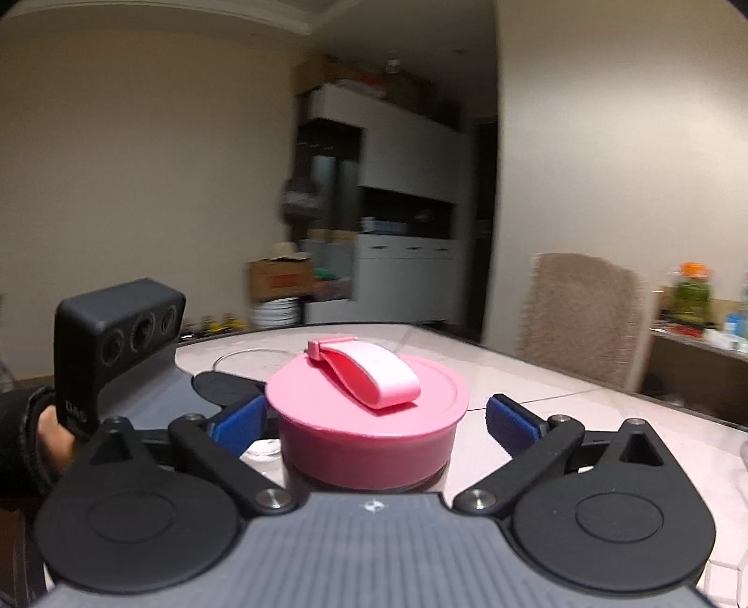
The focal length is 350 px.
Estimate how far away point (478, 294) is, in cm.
321.4
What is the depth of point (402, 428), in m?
0.100
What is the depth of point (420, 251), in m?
2.912
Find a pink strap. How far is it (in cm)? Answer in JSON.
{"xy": [372, 374], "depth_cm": 11.5}
